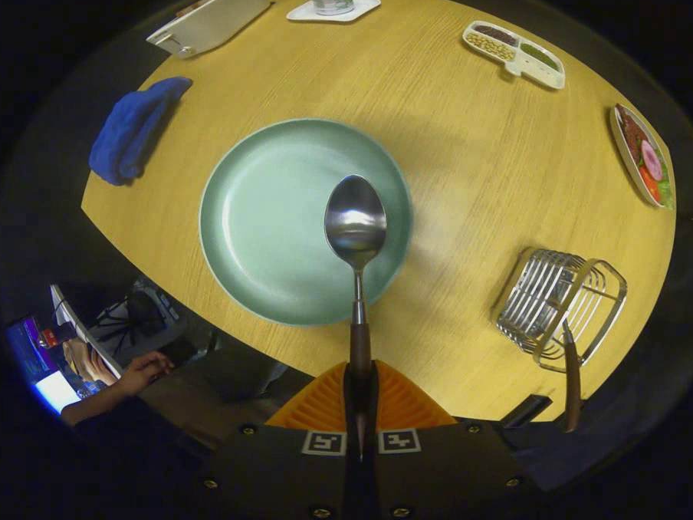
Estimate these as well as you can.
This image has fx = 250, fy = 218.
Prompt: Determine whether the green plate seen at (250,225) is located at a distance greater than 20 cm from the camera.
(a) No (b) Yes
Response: b

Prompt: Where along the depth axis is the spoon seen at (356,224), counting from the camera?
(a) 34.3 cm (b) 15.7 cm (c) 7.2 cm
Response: b

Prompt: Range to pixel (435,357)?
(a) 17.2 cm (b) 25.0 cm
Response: b

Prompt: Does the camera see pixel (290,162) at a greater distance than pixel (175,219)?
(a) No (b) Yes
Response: a

